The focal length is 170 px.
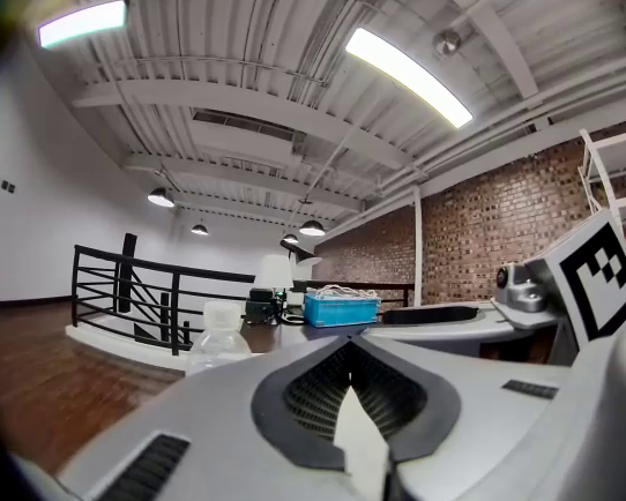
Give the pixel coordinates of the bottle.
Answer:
[217,333]

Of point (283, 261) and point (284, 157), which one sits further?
point (284, 157)

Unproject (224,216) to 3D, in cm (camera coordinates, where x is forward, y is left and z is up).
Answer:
(509.9, 270.7, 103.3)

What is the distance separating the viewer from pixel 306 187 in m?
3.599

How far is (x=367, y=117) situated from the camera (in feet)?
5.746

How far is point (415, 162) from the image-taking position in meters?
1.889

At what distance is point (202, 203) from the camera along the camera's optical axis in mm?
4387

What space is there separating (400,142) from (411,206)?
104.8 cm

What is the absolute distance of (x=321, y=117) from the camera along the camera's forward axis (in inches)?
70.89

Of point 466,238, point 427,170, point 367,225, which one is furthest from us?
point 367,225

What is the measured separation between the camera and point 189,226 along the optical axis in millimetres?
4753

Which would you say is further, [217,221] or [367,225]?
[217,221]

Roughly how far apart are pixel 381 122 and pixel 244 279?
241.8 cm

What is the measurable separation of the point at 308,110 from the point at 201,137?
1.458m

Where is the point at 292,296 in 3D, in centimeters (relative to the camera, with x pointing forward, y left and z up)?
(138.2, 16.6, -36.6)

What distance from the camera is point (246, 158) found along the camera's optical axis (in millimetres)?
2528

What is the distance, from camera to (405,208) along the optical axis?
8.803 ft

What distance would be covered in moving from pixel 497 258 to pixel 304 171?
3.243 meters
